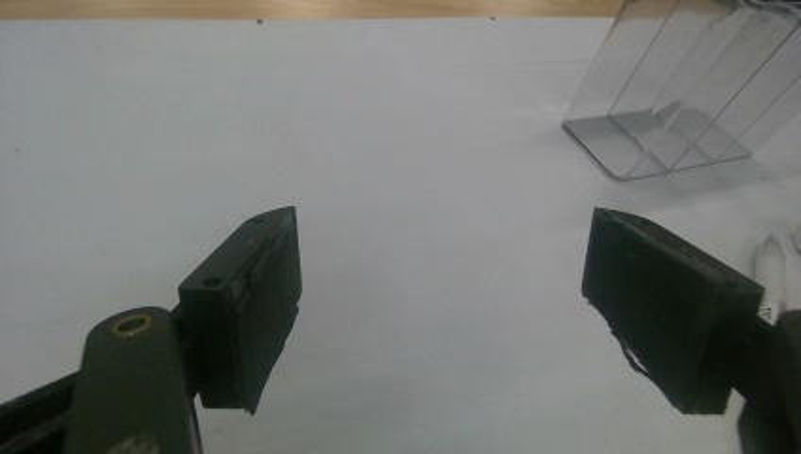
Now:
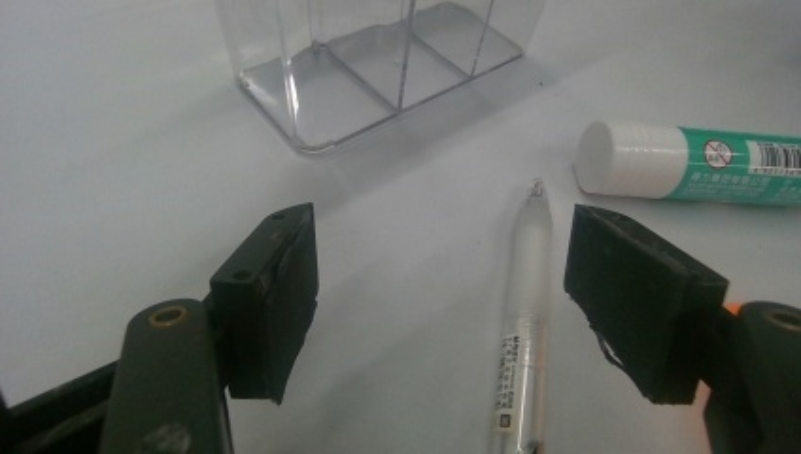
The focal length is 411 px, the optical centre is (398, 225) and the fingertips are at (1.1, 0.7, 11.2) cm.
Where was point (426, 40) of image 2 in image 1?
[687, 131]
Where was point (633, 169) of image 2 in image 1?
out of view
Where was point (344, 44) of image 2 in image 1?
[624, 120]
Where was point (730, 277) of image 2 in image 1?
out of view
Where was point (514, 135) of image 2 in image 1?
[747, 205]
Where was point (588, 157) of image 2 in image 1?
out of view
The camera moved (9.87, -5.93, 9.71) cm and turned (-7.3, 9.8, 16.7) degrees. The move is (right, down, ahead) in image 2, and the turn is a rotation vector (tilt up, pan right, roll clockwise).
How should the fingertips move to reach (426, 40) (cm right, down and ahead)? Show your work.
Same point in image 1: (687, 131)
Lens distortion: small
With the camera's turn undone = (687, 131) rotated by (7.3, -9.8, -16.7) degrees = (561, 19)
Shift in x = 561 - 426 = 135 px
Pixels from centre = 561 - 398 = 163 px
Depth = (focal length · move right - pixels from centre · move ahead) / shift = (411 · 9.87 - 163 · 9.71) / 135 = (4056.57 - 1582.73) / 135 = 2473.84 / 135 = 18.3 cm
Right of the camera = (x - centre x) · depth / focal length = (426 - 398) · 18.3 / 411 = 1.2 cm
Down from the camera = (y - centre y) · depth / focal length = (40 - 225) · 18.3 / 411 = -8.2 cm
Offset = (right, down, depth) - fingertips = (1.2, -8.2, 18.3) - (1.1, 0.7, 11.2) = (0.1, -8.9, 7.1) cm
Between the fingers? no
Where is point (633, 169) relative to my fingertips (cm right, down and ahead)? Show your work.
Same point in image 1: out of view, so can't triangulate
Depth ≈ 13.2 cm
Right of the camera = (x - centre x) · depth / focal length = (633 - 398) · 13.2 / 411 = 7.5 cm
Down from the camera = (y - centre y) · depth / focal length = (169 - 225) · 13.2 / 411 = -1.8 cm
Offset = (right, down, depth) - fingertips = (7.5, -1.8, 13.2) - (1.1, 0.7, 11.2) = (6.4, -2.5, 2.0) cm
Between the fingers? no
